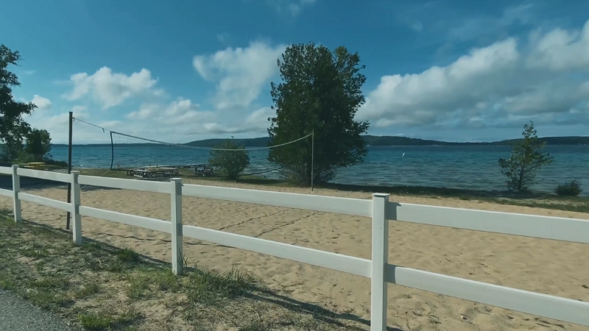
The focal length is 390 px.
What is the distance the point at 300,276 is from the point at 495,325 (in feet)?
7.35

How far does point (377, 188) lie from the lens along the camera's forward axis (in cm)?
1923

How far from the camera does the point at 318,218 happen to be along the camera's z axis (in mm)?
9414

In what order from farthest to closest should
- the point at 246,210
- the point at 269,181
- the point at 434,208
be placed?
the point at 269,181 > the point at 246,210 > the point at 434,208

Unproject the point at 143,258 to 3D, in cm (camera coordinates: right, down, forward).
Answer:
(-206, 127, 529)

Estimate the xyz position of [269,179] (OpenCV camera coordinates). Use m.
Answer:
(-1.46, 0.85, 22.92)

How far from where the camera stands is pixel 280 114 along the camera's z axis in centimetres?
2011

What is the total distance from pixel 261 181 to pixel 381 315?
18.8 metres

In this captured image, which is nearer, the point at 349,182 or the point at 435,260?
the point at 435,260

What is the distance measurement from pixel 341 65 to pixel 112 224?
16.1 metres

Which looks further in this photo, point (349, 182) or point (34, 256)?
point (349, 182)

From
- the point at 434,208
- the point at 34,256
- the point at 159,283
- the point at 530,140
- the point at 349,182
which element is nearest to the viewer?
the point at 434,208

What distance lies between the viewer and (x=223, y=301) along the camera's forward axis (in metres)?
3.67

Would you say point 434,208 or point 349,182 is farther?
point 349,182

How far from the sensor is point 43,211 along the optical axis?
359 inches

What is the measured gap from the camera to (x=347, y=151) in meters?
19.5

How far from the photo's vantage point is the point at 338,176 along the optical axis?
30.2m

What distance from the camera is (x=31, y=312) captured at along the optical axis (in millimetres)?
3318

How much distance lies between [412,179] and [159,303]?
27736mm

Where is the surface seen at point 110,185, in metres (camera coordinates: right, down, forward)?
(-2.69, 0.30, 5.65)

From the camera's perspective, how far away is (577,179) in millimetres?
29344

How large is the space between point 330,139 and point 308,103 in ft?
6.89

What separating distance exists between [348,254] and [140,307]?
3642 mm
